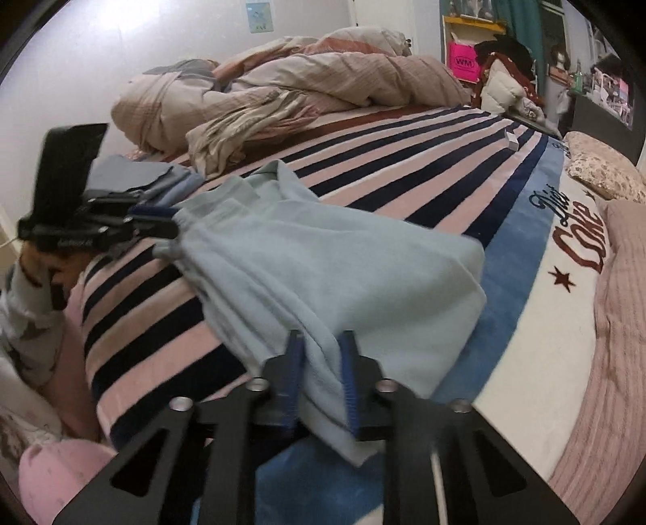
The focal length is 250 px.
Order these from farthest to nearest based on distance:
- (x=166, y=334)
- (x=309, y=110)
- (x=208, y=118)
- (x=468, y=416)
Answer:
1. (x=208, y=118)
2. (x=309, y=110)
3. (x=166, y=334)
4. (x=468, y=416)

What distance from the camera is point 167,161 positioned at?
0.548 m

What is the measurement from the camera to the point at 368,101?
0.637 meters

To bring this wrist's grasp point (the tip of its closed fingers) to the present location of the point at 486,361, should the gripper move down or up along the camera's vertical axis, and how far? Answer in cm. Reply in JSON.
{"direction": "down", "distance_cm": 2.8}

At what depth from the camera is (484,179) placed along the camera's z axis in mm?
315

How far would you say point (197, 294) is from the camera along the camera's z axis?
217 millimetres

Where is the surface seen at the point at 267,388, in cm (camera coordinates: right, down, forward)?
(-1.7, 3.9, 7.7)

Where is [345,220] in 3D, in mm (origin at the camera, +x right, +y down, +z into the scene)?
(23, -43, 195)

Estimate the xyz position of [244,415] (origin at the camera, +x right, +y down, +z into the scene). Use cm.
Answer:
(-2.2, 4.2, 6.3)

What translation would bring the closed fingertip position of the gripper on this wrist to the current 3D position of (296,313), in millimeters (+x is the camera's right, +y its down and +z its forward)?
(-12, -14, 8)

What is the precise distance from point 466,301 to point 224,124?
471mm

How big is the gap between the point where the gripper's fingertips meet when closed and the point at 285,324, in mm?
24

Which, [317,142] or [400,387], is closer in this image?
[400,387]

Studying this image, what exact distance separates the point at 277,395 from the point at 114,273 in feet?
1.082

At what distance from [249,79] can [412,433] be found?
0.839 metres

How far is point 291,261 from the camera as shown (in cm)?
17.1

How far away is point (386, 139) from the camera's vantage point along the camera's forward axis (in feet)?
1.479

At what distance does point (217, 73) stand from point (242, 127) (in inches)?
17.70

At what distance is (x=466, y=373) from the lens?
14.2cm

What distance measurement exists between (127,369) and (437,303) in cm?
25.6

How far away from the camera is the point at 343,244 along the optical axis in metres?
0.171

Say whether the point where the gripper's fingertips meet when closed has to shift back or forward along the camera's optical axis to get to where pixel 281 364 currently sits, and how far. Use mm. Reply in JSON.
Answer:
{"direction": "back", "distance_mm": 34}

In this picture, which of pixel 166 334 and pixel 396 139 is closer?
pixel 166 334

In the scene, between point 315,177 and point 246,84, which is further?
point 246,84

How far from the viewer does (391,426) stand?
6.2 centimetres

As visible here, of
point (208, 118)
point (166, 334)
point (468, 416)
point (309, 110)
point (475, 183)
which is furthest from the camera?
point (208, 118)

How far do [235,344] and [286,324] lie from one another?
58mm
